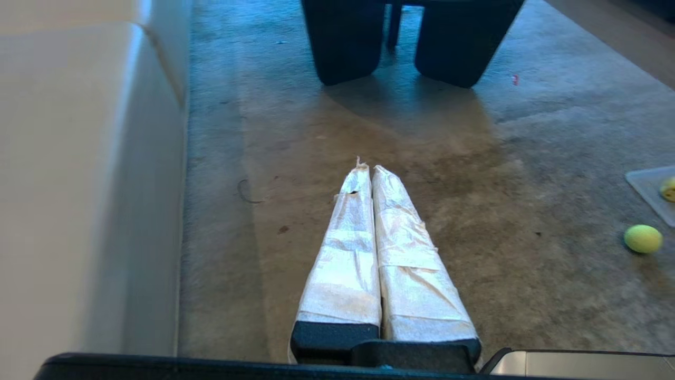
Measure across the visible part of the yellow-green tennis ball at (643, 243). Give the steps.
Real size ≈ 6.5 cm
Endpoints: (643, 225), (643, 253)
Size in the image = 253 - 225 = 28 px
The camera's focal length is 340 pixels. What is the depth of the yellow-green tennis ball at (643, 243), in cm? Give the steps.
Distance from the camera = focal length × real size / size in the image = 340 × 6.5 / 28 = 78.9 cm
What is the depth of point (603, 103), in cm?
116.8
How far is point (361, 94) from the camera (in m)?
1.187
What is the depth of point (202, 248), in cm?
82.3
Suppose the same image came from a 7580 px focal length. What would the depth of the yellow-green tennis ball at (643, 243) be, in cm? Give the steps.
Distance from the camera = focal length × real size / size in the image = 7580 × 6.5 / 28 = 1759.6 cm
